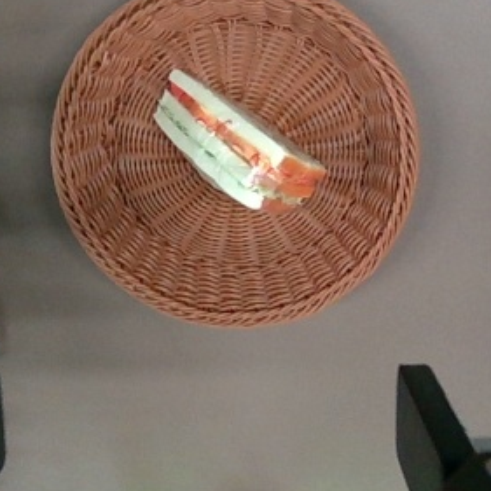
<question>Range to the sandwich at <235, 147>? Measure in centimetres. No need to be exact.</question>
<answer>49 centimetres</answer>
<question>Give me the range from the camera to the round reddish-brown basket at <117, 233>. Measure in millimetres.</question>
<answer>575 millimetres</answer>
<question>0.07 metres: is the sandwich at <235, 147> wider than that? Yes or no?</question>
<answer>No</answer>
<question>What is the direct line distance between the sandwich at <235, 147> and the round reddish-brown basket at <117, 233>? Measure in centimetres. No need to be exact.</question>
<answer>16 centimetres</answer>
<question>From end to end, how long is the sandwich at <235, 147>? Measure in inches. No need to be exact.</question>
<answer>6 inches</answer>
